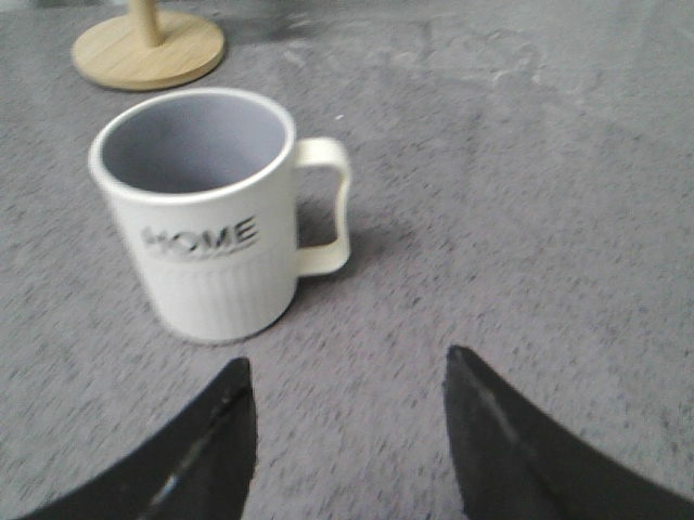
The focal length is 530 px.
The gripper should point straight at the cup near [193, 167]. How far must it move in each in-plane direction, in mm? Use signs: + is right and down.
-76, -16
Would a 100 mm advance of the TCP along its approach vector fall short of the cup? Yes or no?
yes
